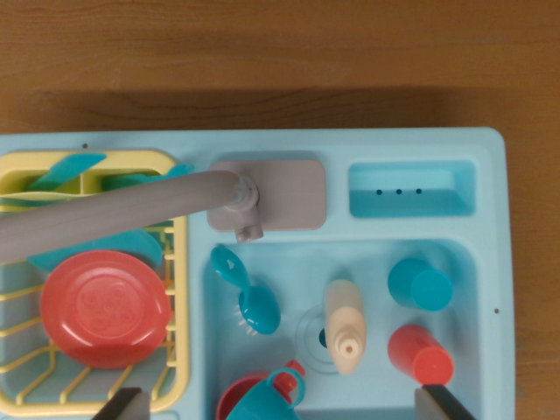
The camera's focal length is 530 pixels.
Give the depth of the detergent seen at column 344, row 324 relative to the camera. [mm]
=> It's about 363mm away.
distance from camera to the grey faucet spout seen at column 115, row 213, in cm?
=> Roughly 20.6cm from the viewpoint.
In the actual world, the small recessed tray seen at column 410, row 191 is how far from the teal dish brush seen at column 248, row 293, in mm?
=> 153mm
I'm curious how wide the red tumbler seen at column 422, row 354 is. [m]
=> 0.034m or so.
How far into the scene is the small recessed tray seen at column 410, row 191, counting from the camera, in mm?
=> Roughly 430mm.
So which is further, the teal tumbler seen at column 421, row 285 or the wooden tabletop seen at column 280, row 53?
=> It's the wooden tabletop.
